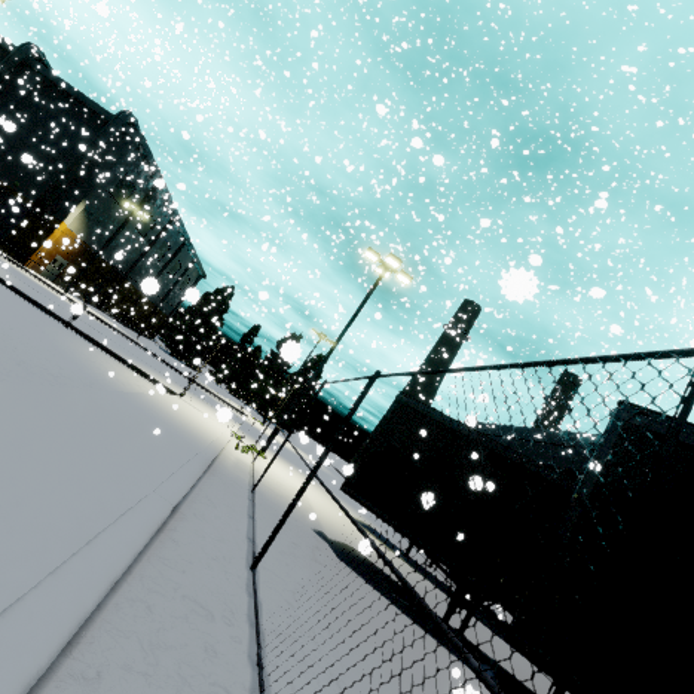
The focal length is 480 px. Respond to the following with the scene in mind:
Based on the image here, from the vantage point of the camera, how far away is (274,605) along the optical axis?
5604 mm

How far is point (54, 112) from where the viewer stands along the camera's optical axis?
1717 inches

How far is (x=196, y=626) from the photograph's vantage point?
4138mm

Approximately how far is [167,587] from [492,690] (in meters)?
3.47

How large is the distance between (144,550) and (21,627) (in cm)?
236

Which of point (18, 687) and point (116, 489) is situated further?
point (116, 489)

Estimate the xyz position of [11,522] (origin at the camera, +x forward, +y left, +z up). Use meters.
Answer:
(3.53, 2.41, -1.26)

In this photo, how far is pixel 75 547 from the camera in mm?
3760

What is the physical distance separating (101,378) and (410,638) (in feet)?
32.7

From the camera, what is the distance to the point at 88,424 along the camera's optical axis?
287 inches

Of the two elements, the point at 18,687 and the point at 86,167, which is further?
the point at 86,167

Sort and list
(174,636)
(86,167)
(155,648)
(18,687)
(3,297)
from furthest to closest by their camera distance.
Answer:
(86,167) → (3,297) → (174,636) → (155,648) → (18,687)

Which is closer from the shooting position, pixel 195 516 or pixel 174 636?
pixel 174 636

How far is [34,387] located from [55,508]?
4.04m

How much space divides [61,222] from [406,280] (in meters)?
35.8

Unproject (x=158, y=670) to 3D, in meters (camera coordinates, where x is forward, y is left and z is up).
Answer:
(3.29, 1.26, -2.16)

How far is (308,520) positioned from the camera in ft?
40.7

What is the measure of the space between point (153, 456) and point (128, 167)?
47.3 metres

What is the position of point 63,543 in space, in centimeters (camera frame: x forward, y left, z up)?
(370, 214, -147)

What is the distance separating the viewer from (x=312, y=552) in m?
9.64

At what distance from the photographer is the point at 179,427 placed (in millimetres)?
12382

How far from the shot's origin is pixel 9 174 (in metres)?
42.4

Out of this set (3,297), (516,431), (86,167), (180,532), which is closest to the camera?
(180,532)
